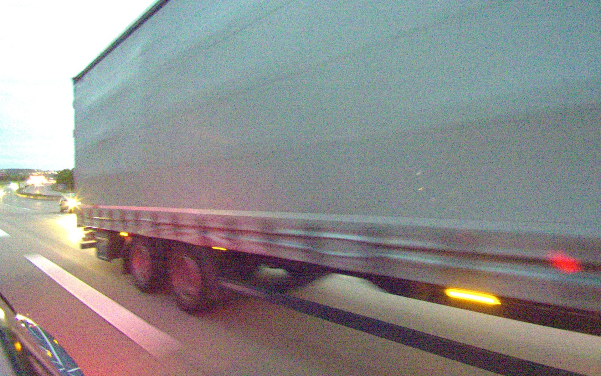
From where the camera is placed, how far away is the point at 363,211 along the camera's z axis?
6.61 feet

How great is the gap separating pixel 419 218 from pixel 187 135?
8.93 feet

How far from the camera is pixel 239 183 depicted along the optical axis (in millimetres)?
3037

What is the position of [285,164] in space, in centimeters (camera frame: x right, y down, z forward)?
(-9, -18, 265)

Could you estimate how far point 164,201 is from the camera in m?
4.00

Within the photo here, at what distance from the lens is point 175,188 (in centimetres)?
383

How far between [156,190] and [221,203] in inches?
58.9

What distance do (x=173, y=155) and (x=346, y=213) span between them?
2645 millimetres

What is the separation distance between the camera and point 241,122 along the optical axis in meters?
2.98

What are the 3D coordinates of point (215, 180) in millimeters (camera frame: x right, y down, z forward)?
(-823, -67, 3217)

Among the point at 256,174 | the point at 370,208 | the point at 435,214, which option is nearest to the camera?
the point at 435,214

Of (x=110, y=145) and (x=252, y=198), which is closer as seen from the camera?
(x=252, y=198)

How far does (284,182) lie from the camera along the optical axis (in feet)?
8.65

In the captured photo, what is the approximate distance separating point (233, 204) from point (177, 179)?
45.5 inches

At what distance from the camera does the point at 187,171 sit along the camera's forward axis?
3620mm

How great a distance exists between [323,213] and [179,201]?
227cm

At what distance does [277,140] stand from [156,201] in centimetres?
228

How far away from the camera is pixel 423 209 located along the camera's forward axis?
1.78m

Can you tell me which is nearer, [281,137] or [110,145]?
[281,137]

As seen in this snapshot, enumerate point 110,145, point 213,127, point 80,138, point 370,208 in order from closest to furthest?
point 370,208 < point 213,127 < point 110,145 < point 80,138

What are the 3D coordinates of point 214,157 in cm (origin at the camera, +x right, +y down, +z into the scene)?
(-84, -29, 320)

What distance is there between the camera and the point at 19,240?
32.8 feet

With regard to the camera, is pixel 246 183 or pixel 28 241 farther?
pixel 28 241
